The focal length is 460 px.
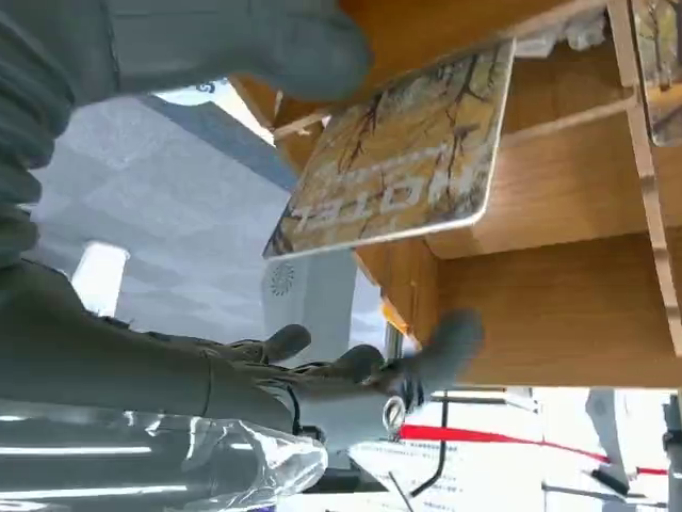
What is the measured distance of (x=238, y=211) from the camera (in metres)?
2.032

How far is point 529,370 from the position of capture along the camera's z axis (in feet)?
0.660

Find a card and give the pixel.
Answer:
(406,160)

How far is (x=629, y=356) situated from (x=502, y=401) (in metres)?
5.167

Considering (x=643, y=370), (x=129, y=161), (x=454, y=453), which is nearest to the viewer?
(x=643, y=370)

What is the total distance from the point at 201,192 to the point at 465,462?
4.108 meters

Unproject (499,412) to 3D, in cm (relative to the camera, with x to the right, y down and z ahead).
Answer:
(166.9, 164.7, 481.5)

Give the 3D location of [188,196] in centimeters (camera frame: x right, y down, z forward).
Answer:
(-64.3, -24.9, 194.9)

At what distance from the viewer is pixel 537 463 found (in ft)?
16.550

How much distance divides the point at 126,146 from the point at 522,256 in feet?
5.559

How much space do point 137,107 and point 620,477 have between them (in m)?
3.235

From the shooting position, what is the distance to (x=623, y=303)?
7.43 inches

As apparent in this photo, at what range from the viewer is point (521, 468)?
4.898m

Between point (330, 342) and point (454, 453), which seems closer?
point (330, 342)

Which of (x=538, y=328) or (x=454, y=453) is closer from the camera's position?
(x=538, y=328)

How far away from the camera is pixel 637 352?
0.583 feet

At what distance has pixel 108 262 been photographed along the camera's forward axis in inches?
93.96

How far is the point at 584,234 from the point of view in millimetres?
207
